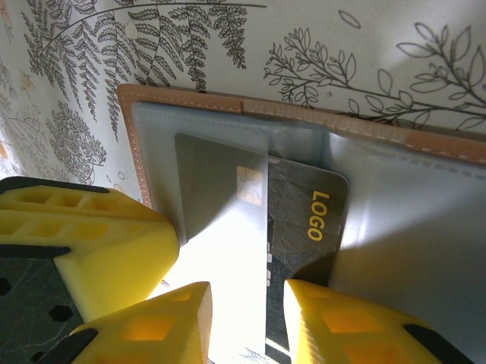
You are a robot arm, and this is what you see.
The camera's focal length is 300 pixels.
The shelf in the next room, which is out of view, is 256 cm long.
teleop check: sideways distance from claw to the card holder @ (x=364, y=125)? Use inches. -> Roughly 1.0 inches right for the card holder @ (x=364, y=125).
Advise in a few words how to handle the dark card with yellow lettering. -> Grip it gently by its edges.
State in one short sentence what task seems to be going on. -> The gripper seems to be putting a card into a clear pocket or taking it out.
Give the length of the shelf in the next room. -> 256 cm
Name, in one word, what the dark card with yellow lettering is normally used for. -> Payment
Estimate how far from the lens the card holder @ (x=364, y=125) is. Use inches. -> That's 2.6 inches.
